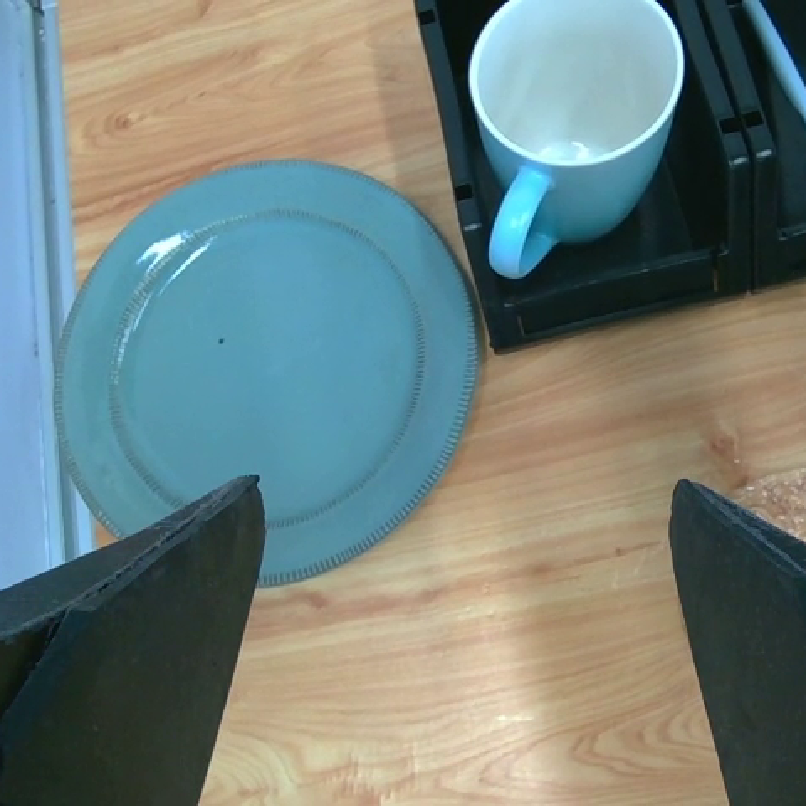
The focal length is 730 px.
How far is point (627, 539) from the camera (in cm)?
34.3
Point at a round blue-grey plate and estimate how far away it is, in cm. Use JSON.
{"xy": [267, 348], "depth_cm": 37.8}
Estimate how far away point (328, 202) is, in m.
0.38
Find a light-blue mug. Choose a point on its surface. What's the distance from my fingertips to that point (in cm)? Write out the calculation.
Where the fingertips would meet: pixel (464, 495), depth ≈ 14.9 cm
Light-blue mug: pixel (580, 59), depth ≈ 31.9 cm
Ahead = object depth - fingertip depth = 31.9 - 14.9 = 17.0 cm
Right of the fingertips ≈ 4.9 cm
Down from the fingertips ≈ -17.2 cm
Distance = sqrt(ahead^2 + right^2 + down^2) = sqrt(17.0^2 + 4.9^2 + (-17.2)^2) = 24.7 cm
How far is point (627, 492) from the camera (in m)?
0.35
